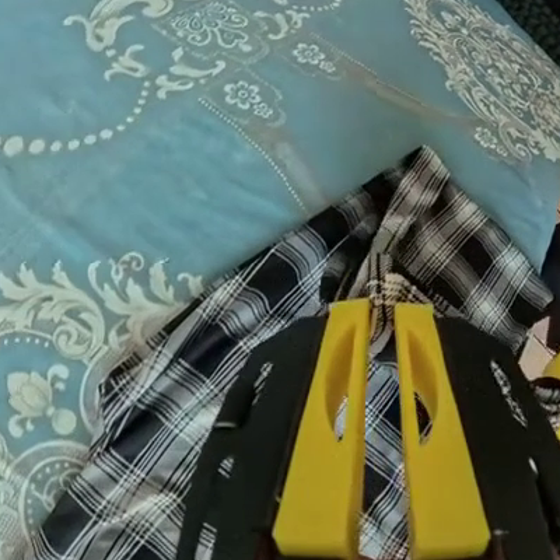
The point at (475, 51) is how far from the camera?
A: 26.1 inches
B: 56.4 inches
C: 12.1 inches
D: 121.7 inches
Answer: A
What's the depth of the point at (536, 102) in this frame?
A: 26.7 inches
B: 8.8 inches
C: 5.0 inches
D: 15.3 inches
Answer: A
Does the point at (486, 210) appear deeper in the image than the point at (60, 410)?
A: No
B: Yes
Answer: B
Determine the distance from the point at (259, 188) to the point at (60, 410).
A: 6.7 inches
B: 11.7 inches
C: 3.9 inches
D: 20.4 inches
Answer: B
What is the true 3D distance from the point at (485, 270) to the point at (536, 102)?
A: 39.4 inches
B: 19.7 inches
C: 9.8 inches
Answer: B
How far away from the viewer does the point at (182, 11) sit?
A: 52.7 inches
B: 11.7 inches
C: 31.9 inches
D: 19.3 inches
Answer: D
